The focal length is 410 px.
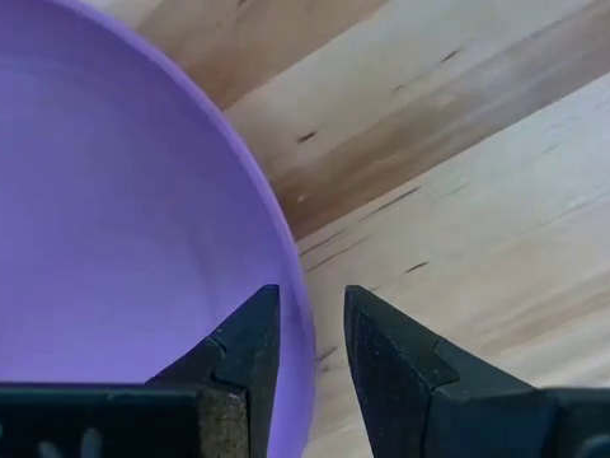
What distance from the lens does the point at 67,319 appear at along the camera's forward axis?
13.6cm

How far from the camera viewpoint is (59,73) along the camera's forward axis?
121 mm

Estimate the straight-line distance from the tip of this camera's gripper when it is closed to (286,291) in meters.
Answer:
0.02

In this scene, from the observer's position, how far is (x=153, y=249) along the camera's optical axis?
0.421ft

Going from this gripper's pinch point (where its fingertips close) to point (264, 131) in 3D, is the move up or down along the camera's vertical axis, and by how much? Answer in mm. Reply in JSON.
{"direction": "up", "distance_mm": 49}

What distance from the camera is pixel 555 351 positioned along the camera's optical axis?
127 mm

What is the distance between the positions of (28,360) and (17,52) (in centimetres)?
10.4

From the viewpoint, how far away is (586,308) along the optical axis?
0.405 feet

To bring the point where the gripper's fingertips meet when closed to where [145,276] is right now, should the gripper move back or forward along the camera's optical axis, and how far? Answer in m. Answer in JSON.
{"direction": "forward", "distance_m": 0.020}

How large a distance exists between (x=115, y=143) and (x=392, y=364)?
4.05 inches

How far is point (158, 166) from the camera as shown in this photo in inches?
4.86

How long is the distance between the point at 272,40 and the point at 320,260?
0.07 metres

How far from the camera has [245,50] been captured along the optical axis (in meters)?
0.12

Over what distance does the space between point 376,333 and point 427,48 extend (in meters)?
0.08

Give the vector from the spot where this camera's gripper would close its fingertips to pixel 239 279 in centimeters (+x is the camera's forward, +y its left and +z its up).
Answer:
(1.6, 2.4, 0.5)

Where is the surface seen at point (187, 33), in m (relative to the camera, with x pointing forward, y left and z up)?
(0.119, 0.035, 0.057)

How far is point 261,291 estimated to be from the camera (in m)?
0.10

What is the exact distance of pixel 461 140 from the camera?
11.8 cm

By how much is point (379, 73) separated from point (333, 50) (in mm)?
14

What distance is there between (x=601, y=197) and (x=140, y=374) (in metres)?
0.15

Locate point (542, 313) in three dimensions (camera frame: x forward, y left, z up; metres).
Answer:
(0.125, -0.070, -0.025)

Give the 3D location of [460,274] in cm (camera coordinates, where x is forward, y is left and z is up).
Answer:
(12.6, -4.6, -1.4)
